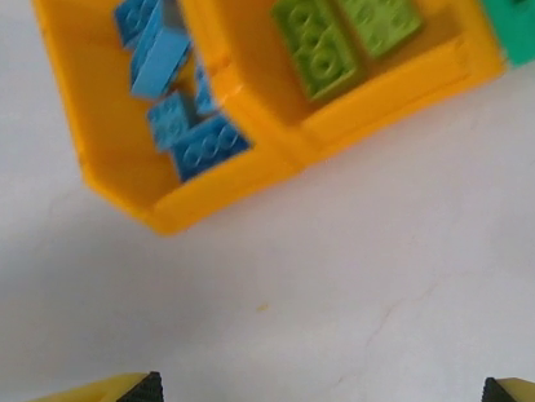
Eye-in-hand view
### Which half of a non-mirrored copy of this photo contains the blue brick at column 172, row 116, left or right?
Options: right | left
left

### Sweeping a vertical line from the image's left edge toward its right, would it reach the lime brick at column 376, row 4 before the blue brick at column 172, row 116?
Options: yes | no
no

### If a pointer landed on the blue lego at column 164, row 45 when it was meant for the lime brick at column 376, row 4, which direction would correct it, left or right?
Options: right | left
right

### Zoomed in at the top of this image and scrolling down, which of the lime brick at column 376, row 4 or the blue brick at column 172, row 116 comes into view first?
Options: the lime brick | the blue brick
the lime brick

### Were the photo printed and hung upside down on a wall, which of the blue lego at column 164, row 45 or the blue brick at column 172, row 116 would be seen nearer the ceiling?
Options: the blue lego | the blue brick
the blue brick

